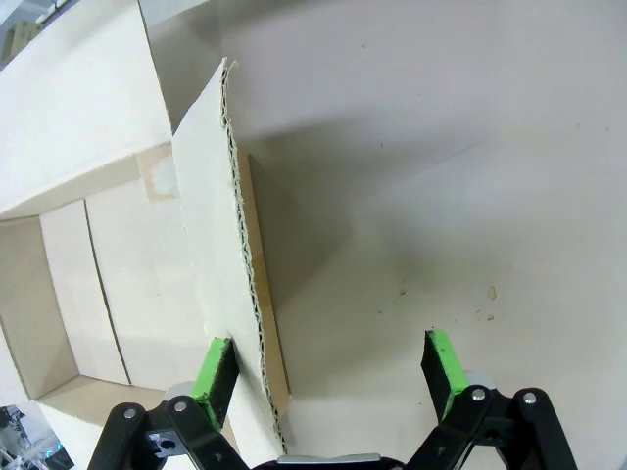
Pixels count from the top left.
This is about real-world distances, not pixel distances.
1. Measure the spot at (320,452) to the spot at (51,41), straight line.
470 mm
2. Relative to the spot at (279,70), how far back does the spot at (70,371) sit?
129 mm
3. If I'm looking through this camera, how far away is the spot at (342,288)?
303 mm
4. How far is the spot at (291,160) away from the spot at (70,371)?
441 mm
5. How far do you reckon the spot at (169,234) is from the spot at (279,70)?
189 mm
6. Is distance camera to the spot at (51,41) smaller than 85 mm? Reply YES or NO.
NO
